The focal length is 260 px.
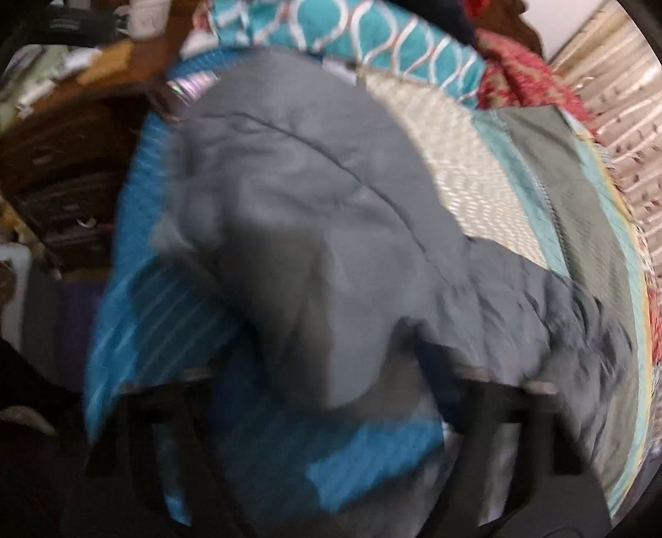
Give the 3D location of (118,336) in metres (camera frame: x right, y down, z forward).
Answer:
(-0.126, 0.044, 0.107)

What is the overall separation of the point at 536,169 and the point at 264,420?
60.3 centimetres

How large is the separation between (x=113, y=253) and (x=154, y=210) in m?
0.043

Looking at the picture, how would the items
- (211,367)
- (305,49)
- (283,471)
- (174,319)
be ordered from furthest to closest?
1. (305,49)
2. (174,319)
3. (283,471)
4. (211,367)

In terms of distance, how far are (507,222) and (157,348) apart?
0.400 metres

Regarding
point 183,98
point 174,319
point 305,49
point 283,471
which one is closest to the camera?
point 283,471

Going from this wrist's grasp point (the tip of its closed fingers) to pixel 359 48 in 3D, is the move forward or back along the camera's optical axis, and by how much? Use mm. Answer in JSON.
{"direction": "forward", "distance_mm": 171}

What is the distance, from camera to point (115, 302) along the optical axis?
0.373 feet

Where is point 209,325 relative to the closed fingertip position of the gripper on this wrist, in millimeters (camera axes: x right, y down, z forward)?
(-71, -2, 0)

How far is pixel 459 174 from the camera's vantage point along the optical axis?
0.291 metres

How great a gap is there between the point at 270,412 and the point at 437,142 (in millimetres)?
362

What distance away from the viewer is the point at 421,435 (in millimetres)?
128

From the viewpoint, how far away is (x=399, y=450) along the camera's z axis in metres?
0.119

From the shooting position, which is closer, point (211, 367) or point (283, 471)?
point (211, 367)

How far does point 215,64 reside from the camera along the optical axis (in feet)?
0.740

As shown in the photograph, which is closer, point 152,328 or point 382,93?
point 152,328

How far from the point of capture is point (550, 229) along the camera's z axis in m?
0.345

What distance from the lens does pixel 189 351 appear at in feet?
0.392

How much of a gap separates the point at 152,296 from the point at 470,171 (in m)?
0.389

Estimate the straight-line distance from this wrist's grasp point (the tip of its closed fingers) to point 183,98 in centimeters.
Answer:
26.3

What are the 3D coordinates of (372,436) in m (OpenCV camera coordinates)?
(0.023, 0.099, 0.120)

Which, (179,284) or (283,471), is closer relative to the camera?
(283,471)

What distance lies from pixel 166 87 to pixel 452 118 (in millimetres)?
465

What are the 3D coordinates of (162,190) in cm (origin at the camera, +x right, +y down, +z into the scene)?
(-12.6, -5.4, 15.3)

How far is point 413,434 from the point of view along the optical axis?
127 millimetres

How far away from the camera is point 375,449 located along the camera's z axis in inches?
4.54

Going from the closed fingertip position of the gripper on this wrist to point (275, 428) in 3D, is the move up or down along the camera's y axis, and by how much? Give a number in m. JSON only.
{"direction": "down", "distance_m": 0.049}
